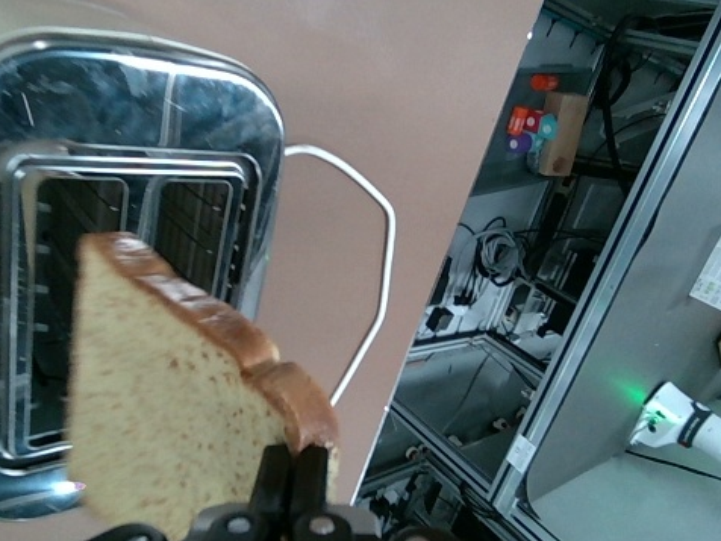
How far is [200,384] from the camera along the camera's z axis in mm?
173

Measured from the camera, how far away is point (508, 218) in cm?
205.5

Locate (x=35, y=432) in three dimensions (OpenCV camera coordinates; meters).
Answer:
(-0.161, 0.081, 0.283)

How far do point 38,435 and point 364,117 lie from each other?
15.58 inches

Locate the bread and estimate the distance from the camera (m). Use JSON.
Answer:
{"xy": [174, 409], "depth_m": 0.182}

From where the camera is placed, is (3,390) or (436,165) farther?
(436,165)

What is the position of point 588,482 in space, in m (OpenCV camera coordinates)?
(0.629, 0.586, 1.640)

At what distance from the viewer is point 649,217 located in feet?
3.762

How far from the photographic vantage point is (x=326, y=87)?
0.519 metres

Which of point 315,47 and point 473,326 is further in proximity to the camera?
point 473,326

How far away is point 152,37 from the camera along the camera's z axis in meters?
0.241

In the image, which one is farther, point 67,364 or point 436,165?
point 436,165

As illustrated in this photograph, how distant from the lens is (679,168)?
1.114m

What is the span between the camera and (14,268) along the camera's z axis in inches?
9.29

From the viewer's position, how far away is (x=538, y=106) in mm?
1864

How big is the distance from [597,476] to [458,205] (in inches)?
50.71

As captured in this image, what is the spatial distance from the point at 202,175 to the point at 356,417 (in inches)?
22.34

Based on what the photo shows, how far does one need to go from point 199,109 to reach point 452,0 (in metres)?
0.397
